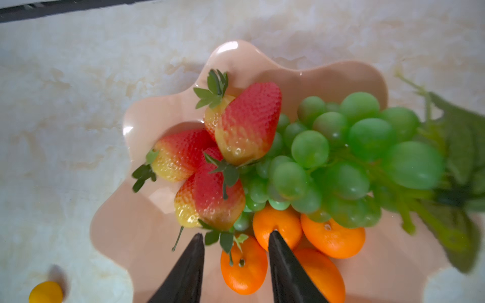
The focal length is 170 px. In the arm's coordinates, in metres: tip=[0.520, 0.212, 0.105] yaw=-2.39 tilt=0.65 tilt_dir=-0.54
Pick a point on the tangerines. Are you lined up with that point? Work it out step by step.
Tangerines: at (243, 265)
Spot straight below the gripper: (251, 217)
Error right in the image ~ -0.005 m
Error up in the image ~ -0.035 m
Image right, in the arm's axes = (cos(yaw), sin(yaw)) = (cos(-2.39), sin(-2.39)) = (-0.731, -0.683)
Image up, in the arm's axes = (-sin(yaw), cos(yaw)) = (0.683, -0.731)
Move = error right * image right + error up * image up = -0.005 * (-0.731, -0.683) + (-0.035) * (0.683, -0.731) = (-0.020, 0.029) m
Target = tip + move = (0.520, 0.212) + (-0.020, 0.029) = (0.500, 0.241) m
Length of the move = sqrt((-0.020)**2 + 0.029**2) = 0.035 m
Lined up (within 0.02 m)? 0.035 >= 0.02, so no
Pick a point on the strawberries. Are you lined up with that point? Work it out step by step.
Strawberries: at (247, 123)
Spot straight below the gripper: (251, 217)
Error right in the image ~ 0.006 m (measured in the arm's xy plane; from this camera angle, the point appears left of the landing spot)
Error up in the image ~ 0.065 m
Image right, in the arm's axes = (cos(yaw), sin(yaw)) = (cos(-2.39), sin(-2.39)) = (-0.731, -0.683)
Image up, in the arm's axes = (-sin(yaw), cos(yaw)) = (0.683, -0.731)
Move = error right * image right + error up * image up = 0.006 * (-0.731, -0.683) + 0.065 * (0.683, -0.731) = (0.040, -0.052) m
Target = tip + move = (0.520, 0.212) + (0.040, -0.052) = (0.560, 0.160) m
Length of the move = sqrt(0.040**2 + (-0.052)**2) = 0.066 m
Lined up (within 0.02 m)? 0.066 >= 0.02, so no
